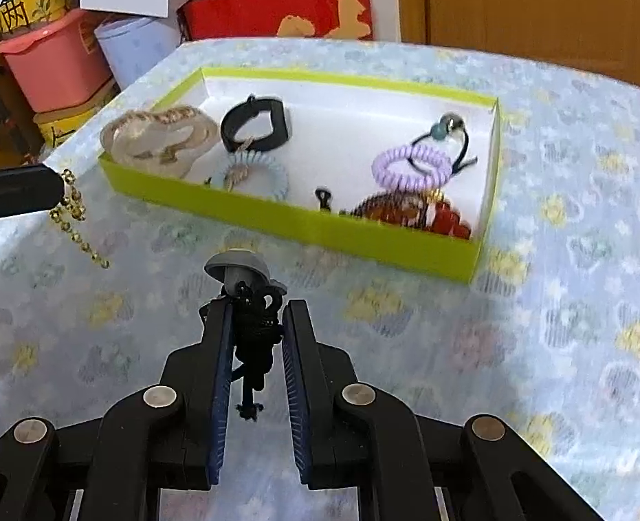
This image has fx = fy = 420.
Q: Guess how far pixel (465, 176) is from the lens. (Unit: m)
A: 0.281
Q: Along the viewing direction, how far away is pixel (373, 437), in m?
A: 0.073
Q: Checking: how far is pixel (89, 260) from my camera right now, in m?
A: 0.263
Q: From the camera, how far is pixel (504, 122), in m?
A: 0.317
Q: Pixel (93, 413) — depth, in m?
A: 0.193
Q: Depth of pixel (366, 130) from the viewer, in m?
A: 0.324
